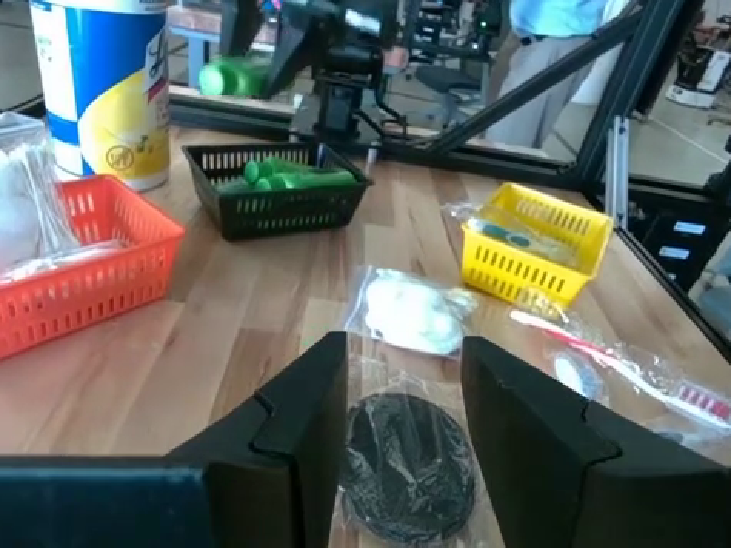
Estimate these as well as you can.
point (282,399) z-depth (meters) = 0.074
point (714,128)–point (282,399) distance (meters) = 5.279
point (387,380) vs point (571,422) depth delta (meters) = 0.265
